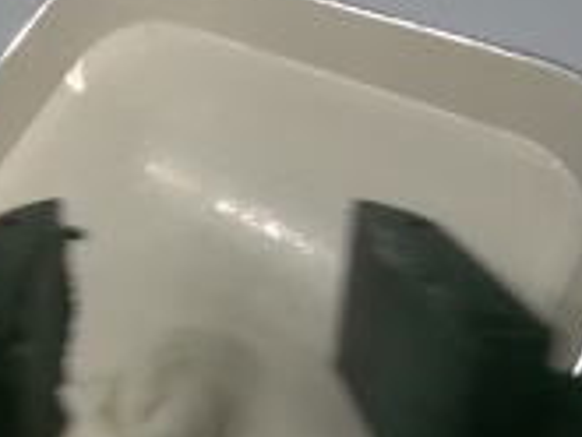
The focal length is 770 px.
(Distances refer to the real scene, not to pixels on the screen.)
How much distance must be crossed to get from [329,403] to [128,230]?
0.063 m

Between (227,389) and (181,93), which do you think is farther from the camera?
(181,93)

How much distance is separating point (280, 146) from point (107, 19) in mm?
65

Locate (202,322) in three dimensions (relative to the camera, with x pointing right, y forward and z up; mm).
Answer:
(-20, 170, -23)

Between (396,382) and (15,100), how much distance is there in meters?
0.144

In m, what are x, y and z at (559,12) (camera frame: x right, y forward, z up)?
(0.061, 0.198, 0.049)

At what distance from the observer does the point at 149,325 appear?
0.172 metres

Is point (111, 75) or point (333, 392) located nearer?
point (333, 392)

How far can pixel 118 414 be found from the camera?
16.3 centimetres

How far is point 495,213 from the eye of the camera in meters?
0.174

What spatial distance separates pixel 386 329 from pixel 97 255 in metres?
0.104

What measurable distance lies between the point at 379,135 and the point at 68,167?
78 mm

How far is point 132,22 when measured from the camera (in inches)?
8.33

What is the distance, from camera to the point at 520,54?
6.72 inches

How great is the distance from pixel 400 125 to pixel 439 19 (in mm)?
34

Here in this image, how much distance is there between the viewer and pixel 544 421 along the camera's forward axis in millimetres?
78

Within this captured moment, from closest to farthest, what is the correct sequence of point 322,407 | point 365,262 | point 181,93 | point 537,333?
point 537,333 < point 365,262 < point 322,407 < point 181,93

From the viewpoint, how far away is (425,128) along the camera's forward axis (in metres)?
0.185

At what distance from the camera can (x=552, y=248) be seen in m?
0.168

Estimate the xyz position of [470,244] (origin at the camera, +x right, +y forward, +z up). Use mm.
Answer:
(36, 171, -6)

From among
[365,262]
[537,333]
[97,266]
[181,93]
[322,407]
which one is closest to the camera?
[537,333]

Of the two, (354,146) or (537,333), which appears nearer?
(537,333)

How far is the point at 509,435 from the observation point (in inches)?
3.12
